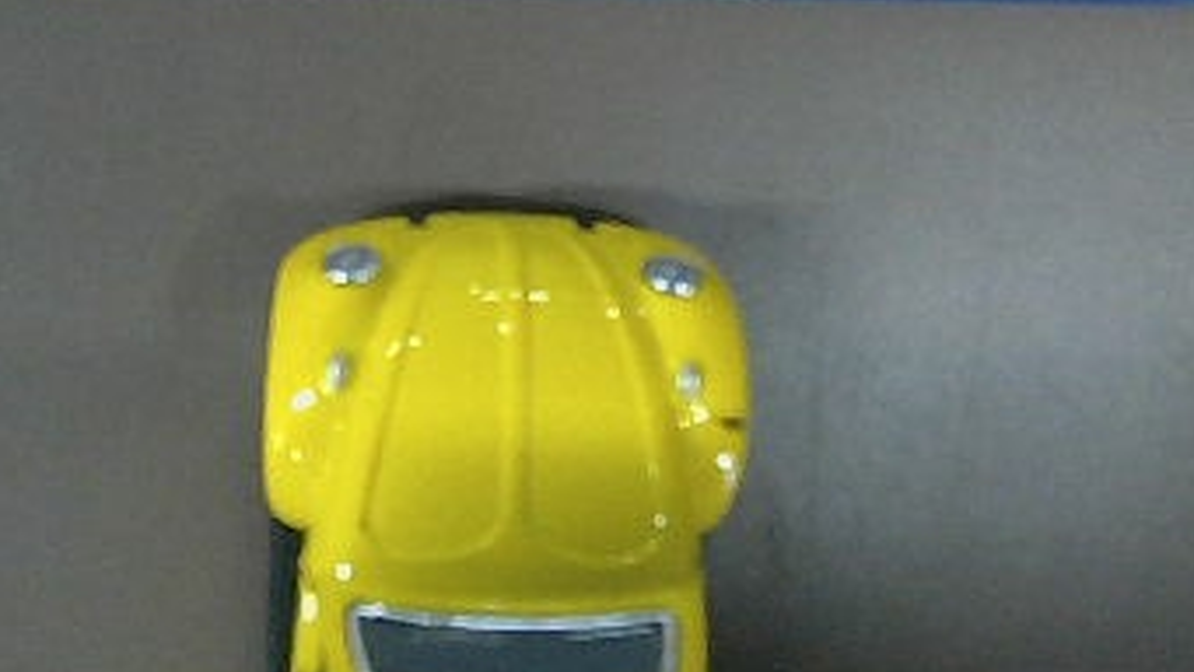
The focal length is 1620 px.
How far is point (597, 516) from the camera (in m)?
0.144
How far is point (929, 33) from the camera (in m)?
0.180
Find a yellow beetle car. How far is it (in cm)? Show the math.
Pixel: (509, 491)
Endpoints: (288, 628), (709, 628)
Apparent size = 709 - 288 = 421 px
Real size ≈ 3.8 cm
Depth = focal length · real size / apparent size = 1620 · 3.8 / 421 = 14.6 cm
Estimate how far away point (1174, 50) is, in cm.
18.1
